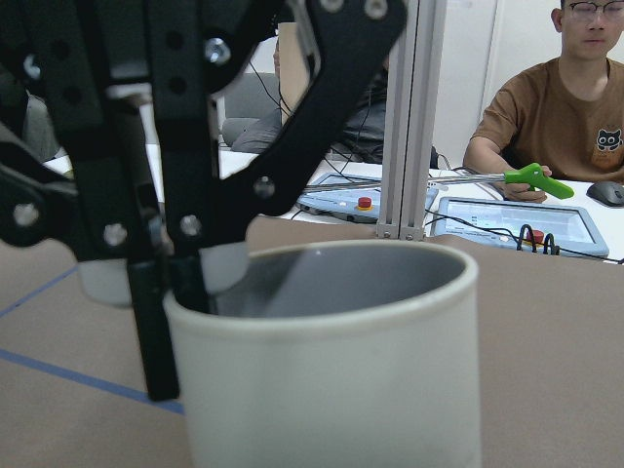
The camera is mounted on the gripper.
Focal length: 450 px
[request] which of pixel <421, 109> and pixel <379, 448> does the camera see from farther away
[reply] Pixel <421, 109>.
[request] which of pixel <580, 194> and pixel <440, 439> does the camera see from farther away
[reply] Pixel <580, 194>.
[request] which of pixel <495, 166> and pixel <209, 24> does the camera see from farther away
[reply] Pixel <495, 166>.
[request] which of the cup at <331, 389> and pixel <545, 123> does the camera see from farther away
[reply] Pixel <545, 123>.
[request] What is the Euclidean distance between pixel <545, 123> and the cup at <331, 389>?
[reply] 145.2 cm.
